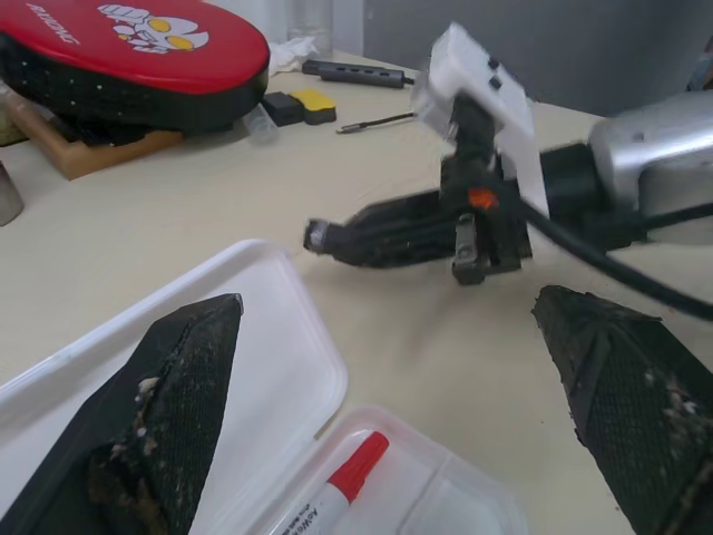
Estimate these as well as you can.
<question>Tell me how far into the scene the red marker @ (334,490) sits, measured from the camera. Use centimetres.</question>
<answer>19.2 centimetres</answer>
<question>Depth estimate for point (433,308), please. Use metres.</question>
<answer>0.281 metres</answer>
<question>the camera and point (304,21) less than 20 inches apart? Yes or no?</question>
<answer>no</answer>
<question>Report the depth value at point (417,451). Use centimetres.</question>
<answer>21.0 centimetres</answer>
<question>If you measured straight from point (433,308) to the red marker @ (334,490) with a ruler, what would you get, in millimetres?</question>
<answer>128 millimetres</answer>
